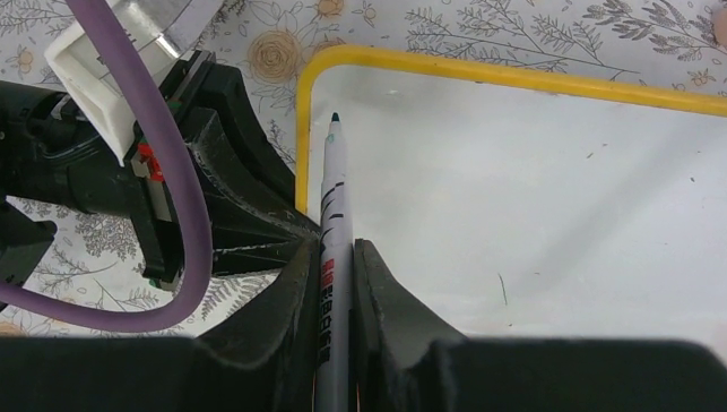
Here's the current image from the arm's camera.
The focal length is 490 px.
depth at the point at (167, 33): 0.151 metres
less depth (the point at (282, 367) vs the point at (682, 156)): The point at (282, 367)
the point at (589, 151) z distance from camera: 0.201 metres
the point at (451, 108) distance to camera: 0.192 metres
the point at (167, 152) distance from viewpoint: 0.109 metres
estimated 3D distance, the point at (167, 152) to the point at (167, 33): 0.063 metres
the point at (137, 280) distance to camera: 0.361 metres
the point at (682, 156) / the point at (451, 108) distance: 0.095 metres
